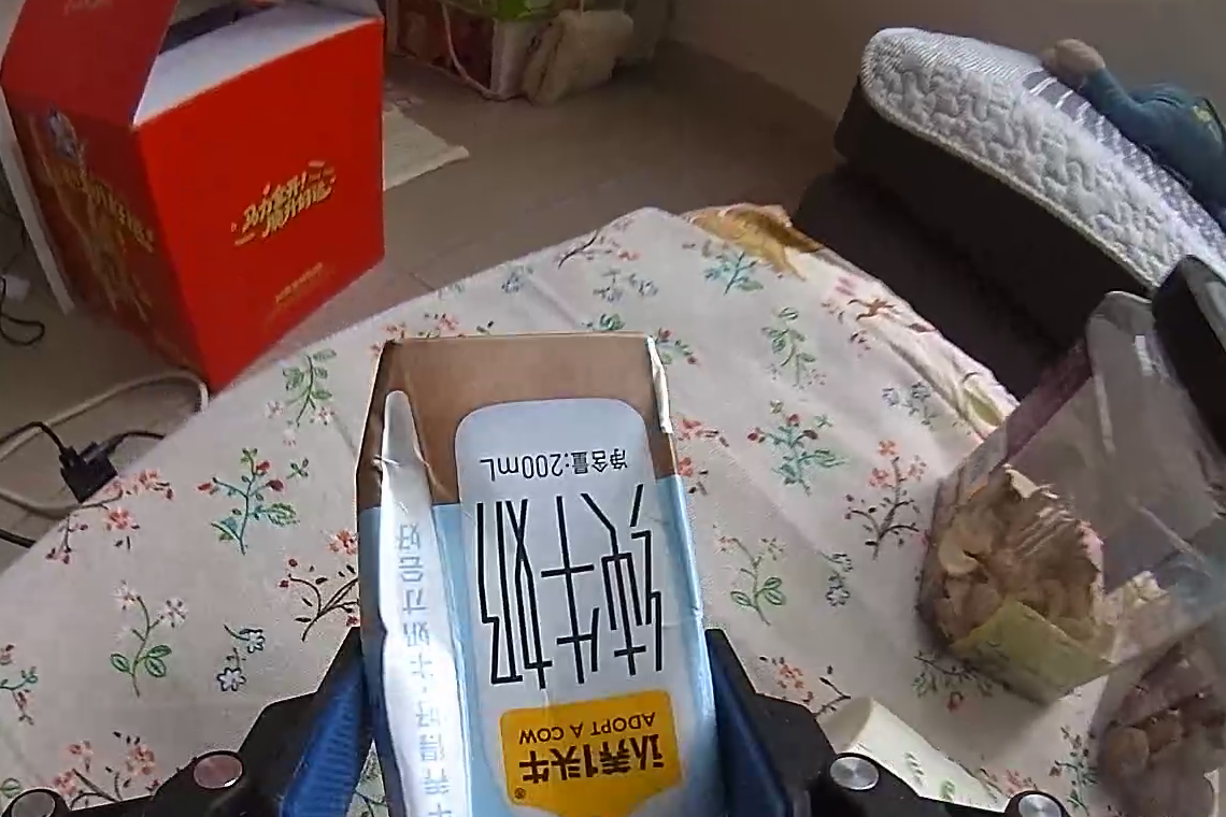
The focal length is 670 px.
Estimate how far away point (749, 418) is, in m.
0.27
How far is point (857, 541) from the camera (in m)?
0.24
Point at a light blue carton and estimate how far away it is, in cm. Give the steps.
Position in the image: (531, 597)
Opposite edges: (373, 698), (706, 660)
Apparent size = sqrt((706 - 373)**2 + (698 - 660)**2) = 335 px
Physical size ~ 5.1 cm
Depth = focal length * physical size / apparent size = 670 * 5.1 / 335 = 10.2 cm
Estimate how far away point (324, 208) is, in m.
0.56
